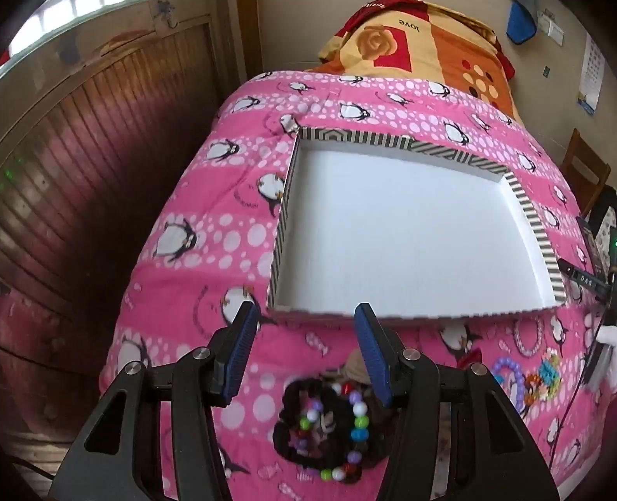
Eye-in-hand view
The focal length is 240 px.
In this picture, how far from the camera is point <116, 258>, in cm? 29.3 cm
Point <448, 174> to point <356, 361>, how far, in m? 0.282 m
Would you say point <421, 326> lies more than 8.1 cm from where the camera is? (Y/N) Y
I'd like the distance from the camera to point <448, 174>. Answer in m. 0.283 m
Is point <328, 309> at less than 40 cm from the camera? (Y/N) Y
